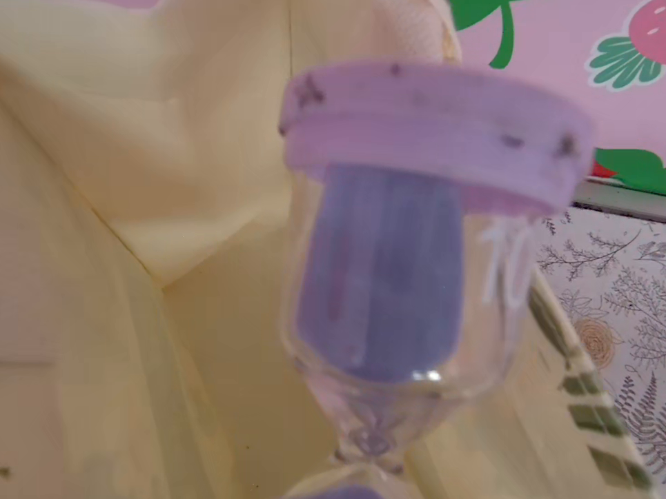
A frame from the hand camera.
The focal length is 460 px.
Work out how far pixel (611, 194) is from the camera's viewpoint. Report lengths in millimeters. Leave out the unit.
419
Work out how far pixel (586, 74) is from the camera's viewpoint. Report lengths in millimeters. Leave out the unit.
329
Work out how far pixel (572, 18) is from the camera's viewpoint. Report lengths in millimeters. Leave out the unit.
293
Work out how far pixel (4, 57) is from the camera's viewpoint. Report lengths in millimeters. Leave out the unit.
126
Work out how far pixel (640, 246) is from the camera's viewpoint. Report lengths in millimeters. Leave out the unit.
401
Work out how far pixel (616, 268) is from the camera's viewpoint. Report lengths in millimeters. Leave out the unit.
393
